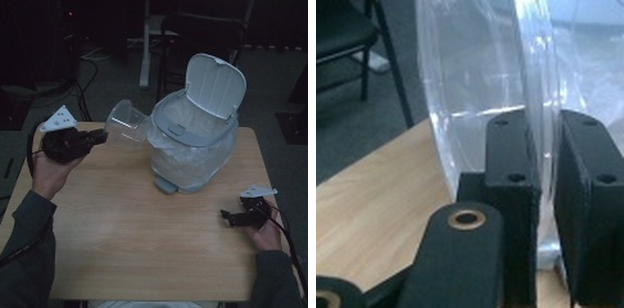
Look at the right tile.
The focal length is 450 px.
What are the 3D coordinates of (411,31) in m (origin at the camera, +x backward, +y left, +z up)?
(-2.043, 0.259, 0.557)

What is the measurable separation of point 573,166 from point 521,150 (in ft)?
0.037

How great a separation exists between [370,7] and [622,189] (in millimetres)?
1220

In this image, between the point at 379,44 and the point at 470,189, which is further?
the point at 379,44

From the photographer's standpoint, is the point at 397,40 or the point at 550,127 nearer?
the point at 550,127

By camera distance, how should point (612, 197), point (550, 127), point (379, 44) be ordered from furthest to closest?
point (379, 44)
point (550, 127)
point (612, 197)

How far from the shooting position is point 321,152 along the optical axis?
1.460 m

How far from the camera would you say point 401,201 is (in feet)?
1.534

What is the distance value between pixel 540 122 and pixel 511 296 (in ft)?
0.132

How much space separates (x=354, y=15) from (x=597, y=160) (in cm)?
122.2

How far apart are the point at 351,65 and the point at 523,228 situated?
5.934 feet

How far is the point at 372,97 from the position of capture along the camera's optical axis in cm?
166.5

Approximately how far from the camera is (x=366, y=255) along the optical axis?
421 millimetres

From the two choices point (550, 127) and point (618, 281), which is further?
point (550, 127)

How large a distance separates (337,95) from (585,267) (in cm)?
169.2

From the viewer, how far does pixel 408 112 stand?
1332 mm

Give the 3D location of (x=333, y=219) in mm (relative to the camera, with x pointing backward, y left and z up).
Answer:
(-454, 133, -64)

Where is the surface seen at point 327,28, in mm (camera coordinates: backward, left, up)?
(-1151, 360, 321)

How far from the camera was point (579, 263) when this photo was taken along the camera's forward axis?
0.082m

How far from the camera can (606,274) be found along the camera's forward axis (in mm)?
82

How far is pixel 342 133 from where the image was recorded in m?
1.525

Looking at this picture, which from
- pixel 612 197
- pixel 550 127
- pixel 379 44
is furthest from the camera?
pixel 379 44

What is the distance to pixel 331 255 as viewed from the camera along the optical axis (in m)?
0.424
